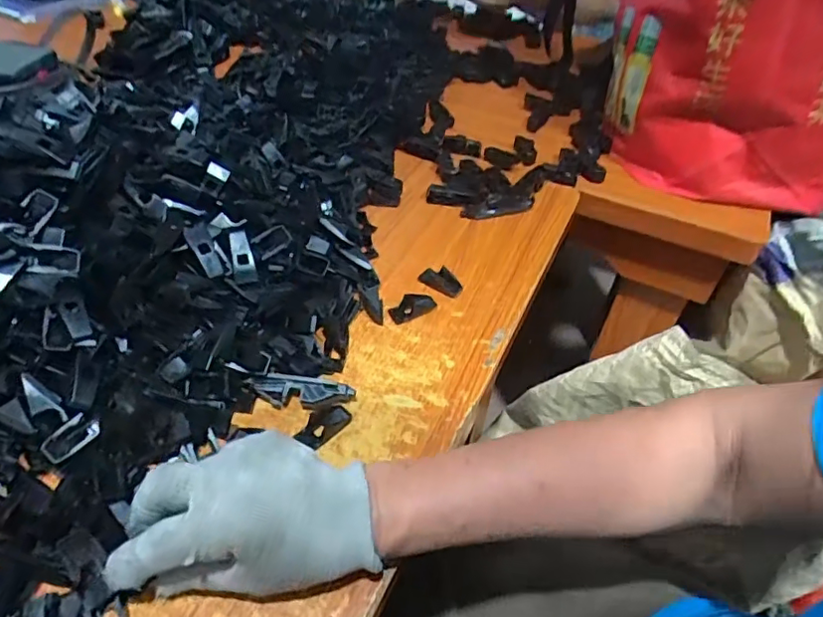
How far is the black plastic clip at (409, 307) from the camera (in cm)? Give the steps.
Edge pixels: (389, 315), (432, 297)
True size ≈ 4.1 cm
Apparent size = √((432 - 389)² + (315 - 297)²) = 47 px
Focal length ≈ 570 px
Depth = focal length · true size / apparent size = 570 · 4.1 / 47 = 49.7 cm
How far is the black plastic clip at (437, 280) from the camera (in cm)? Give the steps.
Edge pixels: (423, 270), (462, 290)
True size ≈ 3.9 cm
Apparent size = √((462 - 423)² + (290 - 270)²) = 44 px
Depth = focal length · true size / apparent size = 570 · 3.9 / 44 = 50.5 cm
